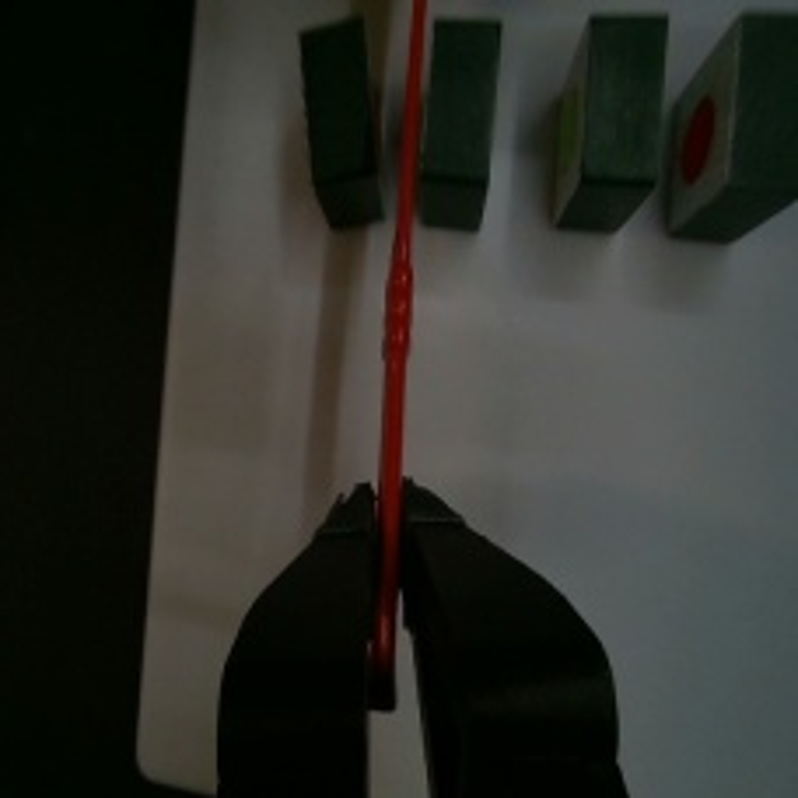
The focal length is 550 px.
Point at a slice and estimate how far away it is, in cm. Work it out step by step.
Pixel: (351, 124)
Opposite edges: (310, 126), (373, 120)
Apparent size = √((373 − 310)² + (126 − 120)²) = 63 px
Real size ≈ 2.1 cm
Distance = focal length × real size ÷ apparent size = 550 × 2.1 ÷ 63 = 18.3 cm
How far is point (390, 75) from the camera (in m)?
0.215
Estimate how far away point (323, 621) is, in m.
0.084
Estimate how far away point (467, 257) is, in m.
0.210
